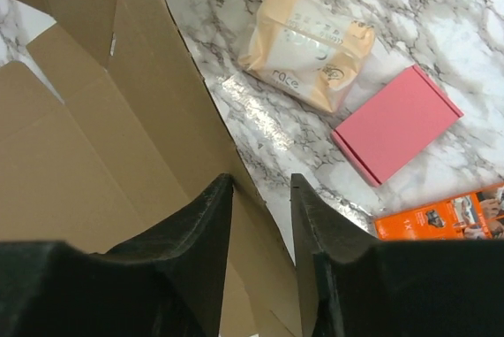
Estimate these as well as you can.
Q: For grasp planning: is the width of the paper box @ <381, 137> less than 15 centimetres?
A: yes
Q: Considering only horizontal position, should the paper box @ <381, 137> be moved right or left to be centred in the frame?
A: left
